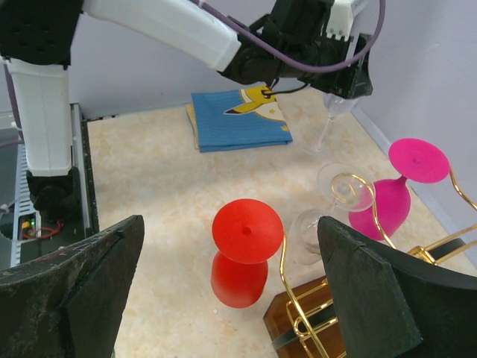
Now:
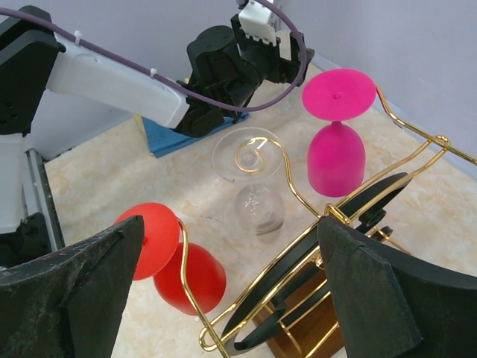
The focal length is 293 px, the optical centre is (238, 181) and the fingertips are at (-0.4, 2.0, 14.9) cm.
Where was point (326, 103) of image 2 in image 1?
[405, 162]
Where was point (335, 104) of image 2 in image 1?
[413, 167]
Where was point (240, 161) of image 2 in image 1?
[336, 188]
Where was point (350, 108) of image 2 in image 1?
[425, 174]
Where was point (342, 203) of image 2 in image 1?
[428, 249]
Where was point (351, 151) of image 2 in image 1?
[403, 206]
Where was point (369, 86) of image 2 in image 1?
[444, 163]
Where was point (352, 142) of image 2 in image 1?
[406, 200]
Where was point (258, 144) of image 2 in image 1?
[356, 182]
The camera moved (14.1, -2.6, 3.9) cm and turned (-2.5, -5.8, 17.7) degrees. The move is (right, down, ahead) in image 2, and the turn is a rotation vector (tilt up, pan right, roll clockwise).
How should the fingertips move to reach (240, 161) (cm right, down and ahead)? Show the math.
In image 1: (336, 188)
Lens distortion: small
With the camera's turn undone = (336, 188) rotated by (2.5, 5.8, -17.7) degrees = (365, 139)
Disparity in x = 365 - 240 = 125 px
Pixels from centre = 365 - 238 = 127 px
Depth = (focal length * move right - pixels from centre * move ahead) / disparity = (293 * 14.1 - 127 * 3.9) / 125 = (4131.3 - 495.3) / 125 = 3636 / 125 = 29.1 cm
Right of the camera = (x - centre x) * depth / focal length = (240 - 238) * 29.1 / 293 = 0.2 cm
Down from the camera = (y - centre y) * depth / focal length = (161 - 181) * 29.1 / 293 = -2.0 cm
From the fingertips = (right, down, depth) - fingertips = (0.2, -2.0, 29.1) - (-0.4, 2.0, 14.9) = (0.6, -4.0, 14.2) cm
Is that point where the fingertips would close? no
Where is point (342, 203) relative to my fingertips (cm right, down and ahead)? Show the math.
In image 1: (428, 249)
Lens distortion: small
With the camera's turn undone = (428, 249) rotated by (2.5, 5.8, -17.7) degrees = (483, 171)
Disparity in x = 483 - 342 = 141 px
Pixels from centre = 483 - 238 = 245 px
Depth = (focal length * move right - pixels from centre * move ahead) / disparity = (293 * 14.1 - 245 * 3.9) / 141 = (4131.3 - 955.5) / 141 = 3175.8 / 141 = 22.5 cm
Right of the camera = (x - centre x) * depth / focal length = (342 - 238) * 22.5 / 293 = 8.0 cm
Down from the camera = (y - centre y) * depth / focal length = (203 - 181) * 22.5 / 293 = 1.7 cm
From the fingertips = (right, down, depth) - fingertips = (8.0, 1.7, 22.5) - (-0.4, 2.0, 14.9) = (8.4, -0.3, 7.6) cm
Is that point where the fingertips would close? no
